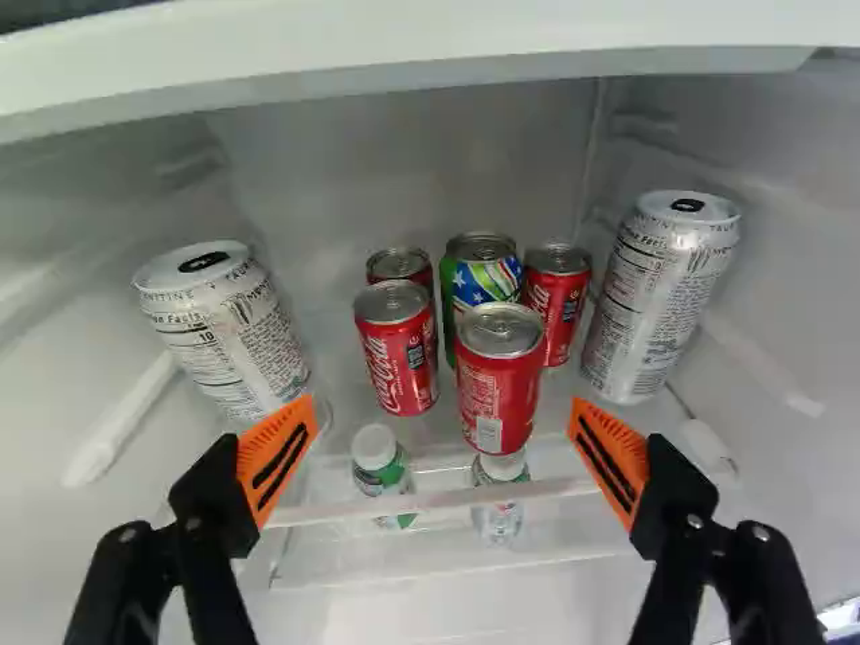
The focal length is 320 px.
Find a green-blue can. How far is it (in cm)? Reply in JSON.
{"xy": [481, 280], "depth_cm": 23.3}
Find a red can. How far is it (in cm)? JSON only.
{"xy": [554, 303], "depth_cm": 26.1}
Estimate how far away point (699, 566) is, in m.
0.092
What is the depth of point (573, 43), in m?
0.077
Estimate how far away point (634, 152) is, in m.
0.288
